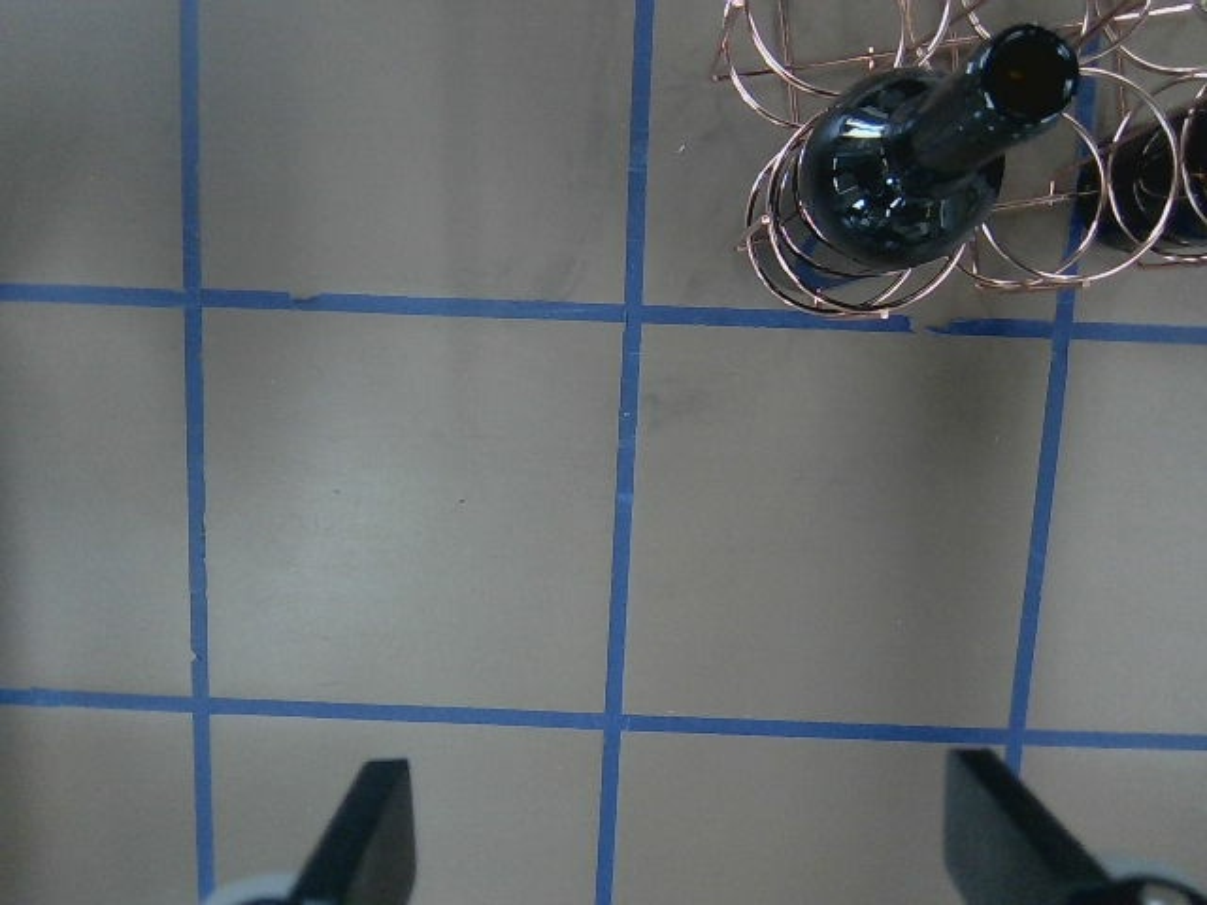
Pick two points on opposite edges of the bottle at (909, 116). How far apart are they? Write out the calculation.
Physical size ≈ 6.2 cm
Edge pixels: (860, 81), (1001, 182)
Apparent size = sqrt((1001 - 860)^2 + (182 - 81)^2) = 173 px
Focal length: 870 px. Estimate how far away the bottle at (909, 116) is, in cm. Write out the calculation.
Depth = focal length * physical size / apparent size = 870 * 6.2 / 173 = 31.2 cm
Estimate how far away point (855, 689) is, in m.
0.513
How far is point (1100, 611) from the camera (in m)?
0.504
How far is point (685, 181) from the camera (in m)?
0.472
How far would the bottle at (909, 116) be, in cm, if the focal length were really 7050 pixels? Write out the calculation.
Depth = focal length * physical size / apparent size = 7050 * 6.2 / 173 = 252.7 cm
